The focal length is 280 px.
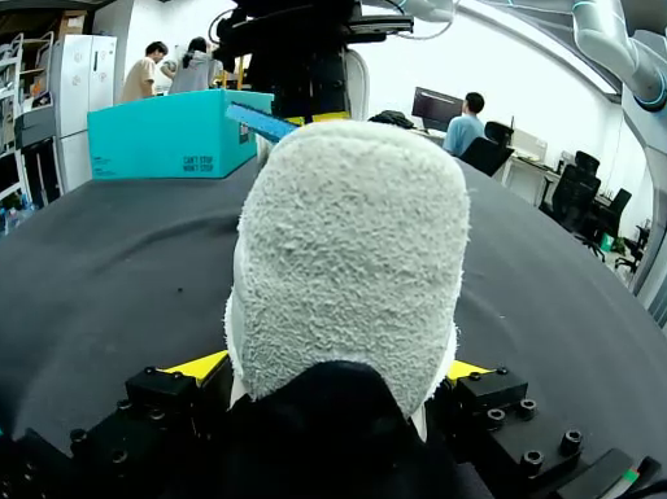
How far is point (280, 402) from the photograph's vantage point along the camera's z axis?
0.201 feet

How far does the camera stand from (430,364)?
0.210 ft

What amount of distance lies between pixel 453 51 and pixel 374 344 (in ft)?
11.78

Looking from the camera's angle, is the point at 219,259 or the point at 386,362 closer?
the point at 386,362

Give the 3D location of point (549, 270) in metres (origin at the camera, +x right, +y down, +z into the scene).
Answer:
(0.265, 0.024, 0.259)

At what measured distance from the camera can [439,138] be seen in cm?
230.8

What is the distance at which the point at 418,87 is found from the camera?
256.1 cm

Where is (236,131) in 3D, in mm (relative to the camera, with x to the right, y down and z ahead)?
(-162, -200, 413)

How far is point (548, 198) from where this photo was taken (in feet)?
7.82

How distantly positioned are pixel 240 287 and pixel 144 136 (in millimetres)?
436

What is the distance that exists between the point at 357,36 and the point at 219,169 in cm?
30.1

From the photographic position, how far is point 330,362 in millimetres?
61

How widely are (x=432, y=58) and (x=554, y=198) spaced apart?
201.8 cm

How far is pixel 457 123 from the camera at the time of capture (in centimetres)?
198.2

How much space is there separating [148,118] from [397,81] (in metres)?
3.02

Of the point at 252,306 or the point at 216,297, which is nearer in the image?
the point at 252,306

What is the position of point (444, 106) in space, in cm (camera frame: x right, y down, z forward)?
(125.2, -160.5, 260.5)

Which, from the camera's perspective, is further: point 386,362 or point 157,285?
point 157,285

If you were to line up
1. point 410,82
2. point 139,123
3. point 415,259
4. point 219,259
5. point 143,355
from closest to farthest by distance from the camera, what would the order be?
point 415,259 < point 143,355 < point 219,259 < point 139,123 < point 410,82

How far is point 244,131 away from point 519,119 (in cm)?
378.7

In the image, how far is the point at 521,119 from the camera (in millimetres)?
2711

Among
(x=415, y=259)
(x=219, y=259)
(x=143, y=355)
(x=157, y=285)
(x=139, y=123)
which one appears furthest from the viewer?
(x=139, y=123)

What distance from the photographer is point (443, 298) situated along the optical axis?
0.204 ft
